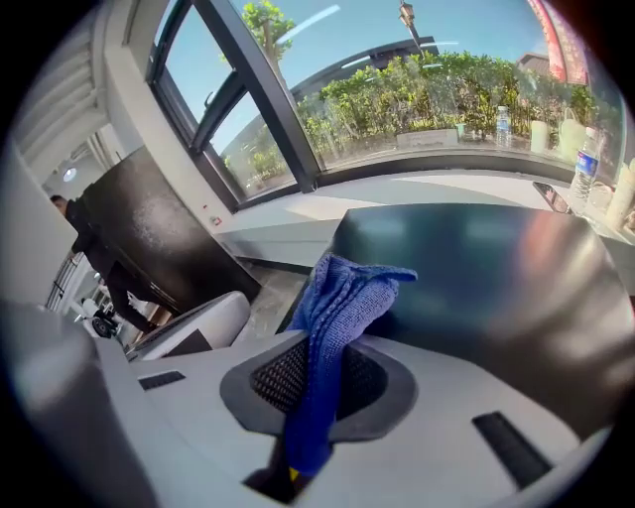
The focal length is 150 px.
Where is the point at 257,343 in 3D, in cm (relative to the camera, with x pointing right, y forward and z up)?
(-3.8, 7.6, -5.0)

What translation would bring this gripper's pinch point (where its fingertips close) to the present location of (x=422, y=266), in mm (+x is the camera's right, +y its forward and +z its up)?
(105, 27, 44)

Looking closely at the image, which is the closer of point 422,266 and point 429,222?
point 422,266

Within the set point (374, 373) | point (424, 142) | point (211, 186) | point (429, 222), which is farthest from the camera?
point (211, 186)

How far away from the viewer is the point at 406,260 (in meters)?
0.146

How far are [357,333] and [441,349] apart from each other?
0.228 ft

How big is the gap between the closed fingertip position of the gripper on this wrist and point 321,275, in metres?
0.040

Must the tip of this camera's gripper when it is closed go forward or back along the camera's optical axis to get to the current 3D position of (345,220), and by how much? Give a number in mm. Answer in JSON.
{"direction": "forward", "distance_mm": 129}

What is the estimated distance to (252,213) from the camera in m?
0.920

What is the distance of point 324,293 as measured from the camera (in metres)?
0.102

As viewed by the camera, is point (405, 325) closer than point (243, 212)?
Yes

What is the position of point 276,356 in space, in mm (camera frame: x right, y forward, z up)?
(-23, 65, -49)

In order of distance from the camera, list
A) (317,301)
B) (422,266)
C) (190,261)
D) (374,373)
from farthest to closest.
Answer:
(190,261) > (422,266) > (317,301) > (374,373)

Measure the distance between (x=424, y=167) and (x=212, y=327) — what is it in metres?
0.684

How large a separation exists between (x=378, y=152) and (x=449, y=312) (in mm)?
694

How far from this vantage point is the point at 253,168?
919 mm

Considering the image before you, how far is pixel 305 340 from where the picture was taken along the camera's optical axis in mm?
86

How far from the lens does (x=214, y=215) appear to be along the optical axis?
1104 mm

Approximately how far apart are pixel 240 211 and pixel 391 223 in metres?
1.293

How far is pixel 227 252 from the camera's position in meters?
0.781

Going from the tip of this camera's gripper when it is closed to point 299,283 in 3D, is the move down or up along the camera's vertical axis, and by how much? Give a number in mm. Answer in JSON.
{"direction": "down", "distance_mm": 109}

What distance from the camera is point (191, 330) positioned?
0.065 metres

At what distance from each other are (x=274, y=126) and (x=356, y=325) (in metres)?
0.759

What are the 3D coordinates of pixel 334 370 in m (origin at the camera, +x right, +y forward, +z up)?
(0.007, 0.078, -0.069)

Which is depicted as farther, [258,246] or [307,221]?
[258,246]

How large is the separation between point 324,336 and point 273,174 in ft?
3.456

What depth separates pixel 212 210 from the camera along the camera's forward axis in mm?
1086
